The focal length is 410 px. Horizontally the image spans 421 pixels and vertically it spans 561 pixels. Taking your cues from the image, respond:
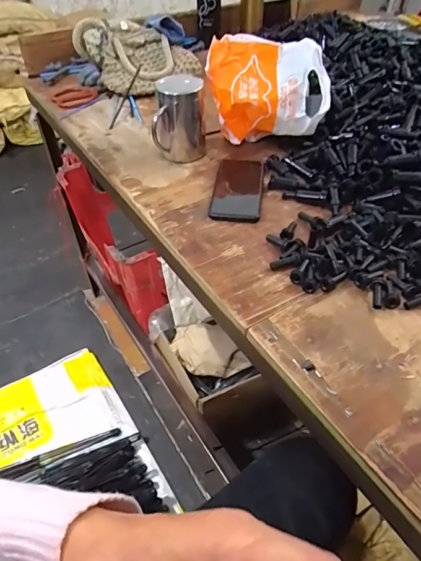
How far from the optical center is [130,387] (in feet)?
4.008

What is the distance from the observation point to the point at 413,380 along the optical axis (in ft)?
1.338

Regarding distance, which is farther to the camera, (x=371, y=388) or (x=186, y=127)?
(x=186, y=127)

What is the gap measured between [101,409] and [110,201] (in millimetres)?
602

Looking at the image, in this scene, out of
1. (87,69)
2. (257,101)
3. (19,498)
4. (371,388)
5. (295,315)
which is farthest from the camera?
(87,69)

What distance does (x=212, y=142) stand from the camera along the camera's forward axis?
2.462 ft

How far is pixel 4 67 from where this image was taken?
6.340 ft

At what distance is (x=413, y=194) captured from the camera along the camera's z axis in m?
0.579

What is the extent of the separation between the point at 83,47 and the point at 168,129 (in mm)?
390

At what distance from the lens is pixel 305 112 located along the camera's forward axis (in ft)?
2.177

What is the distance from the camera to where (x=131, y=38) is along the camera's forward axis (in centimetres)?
94.2

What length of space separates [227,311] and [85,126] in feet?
1.755

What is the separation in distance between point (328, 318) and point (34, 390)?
1011 mm

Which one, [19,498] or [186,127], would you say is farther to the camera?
[186,127]

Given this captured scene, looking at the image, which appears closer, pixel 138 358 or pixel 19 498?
pixel 19 498

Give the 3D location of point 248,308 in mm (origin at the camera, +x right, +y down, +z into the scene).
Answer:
(44, 33, 475)

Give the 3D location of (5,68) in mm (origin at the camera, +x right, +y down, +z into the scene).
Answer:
(-968, -1000, 1931)

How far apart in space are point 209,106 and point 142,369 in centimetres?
77.3

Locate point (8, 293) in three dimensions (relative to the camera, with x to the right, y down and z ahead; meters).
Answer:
(-0.710, 0.047, 1.442)

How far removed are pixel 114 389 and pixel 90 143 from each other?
0.741 m

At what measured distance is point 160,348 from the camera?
3.534 feet

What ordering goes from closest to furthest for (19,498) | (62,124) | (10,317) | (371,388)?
(19,498) < (371,388) < (62,124) < (10,317)

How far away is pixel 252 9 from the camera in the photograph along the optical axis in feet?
3.565
